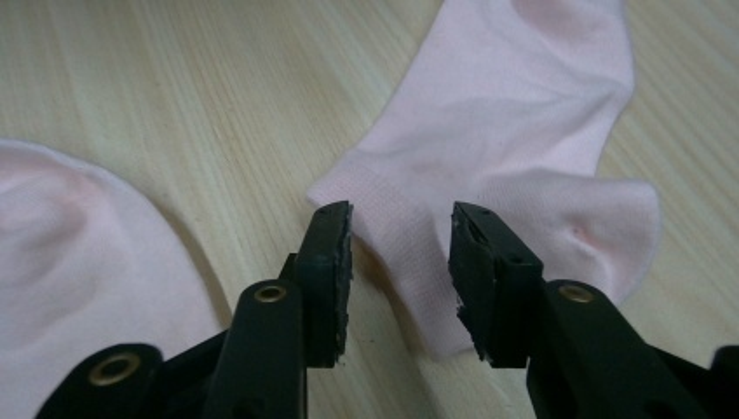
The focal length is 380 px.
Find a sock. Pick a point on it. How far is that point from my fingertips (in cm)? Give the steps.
Where the fingertips would meet: at (398, 238), depth ≈ 11.2 cm
Sock: at (488, 133), depth ≈ 11.5 cm
Forward = object depth − fingertip depth = 11.5 − 11.2 = 0.3 cm
Right of the fingertips ≈ 2.8 cm
Down from the fingertips ≈ -3.2 cm
Straight-line distance = √(forward² + right² + down²) = √(0.3² + 2.8² + (-3.2)²) = 4.3 cm
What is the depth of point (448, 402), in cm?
10.7
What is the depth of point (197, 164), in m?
0.124
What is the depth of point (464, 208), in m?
0.092
